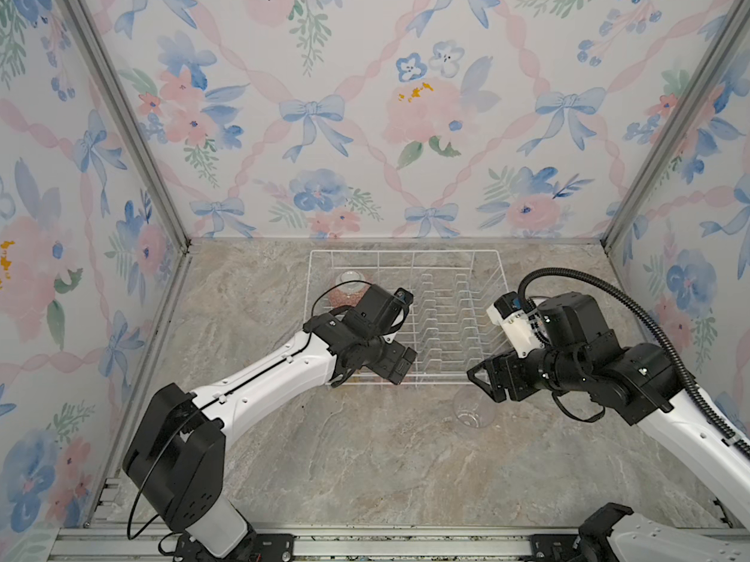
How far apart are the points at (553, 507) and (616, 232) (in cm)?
75.7
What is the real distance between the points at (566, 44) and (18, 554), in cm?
129.9
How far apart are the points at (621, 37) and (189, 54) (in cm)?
84.2
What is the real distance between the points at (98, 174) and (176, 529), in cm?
73.7
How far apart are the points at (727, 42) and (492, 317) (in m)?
0.712
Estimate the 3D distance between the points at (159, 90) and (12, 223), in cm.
43.4
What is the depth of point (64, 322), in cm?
78.1
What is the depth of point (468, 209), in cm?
119.0
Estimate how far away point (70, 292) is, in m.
0.799
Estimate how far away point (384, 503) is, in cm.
81.3
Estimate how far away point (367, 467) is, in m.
0.857
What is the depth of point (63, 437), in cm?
78.7
